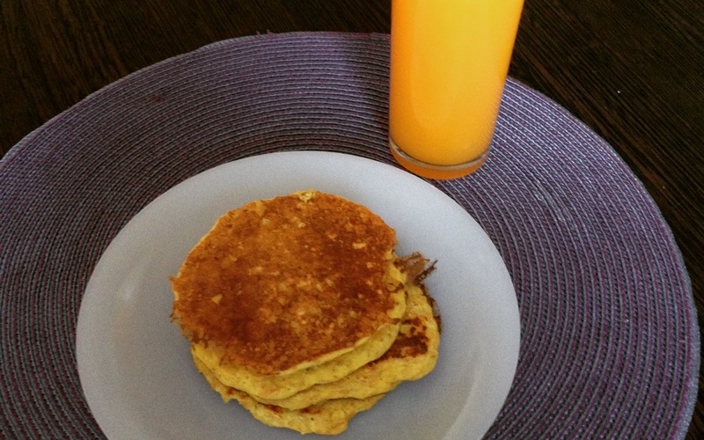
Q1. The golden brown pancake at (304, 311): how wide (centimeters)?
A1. Looks like 11 centimeters.

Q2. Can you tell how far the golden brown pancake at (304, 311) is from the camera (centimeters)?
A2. Depth: 38 centimeters.

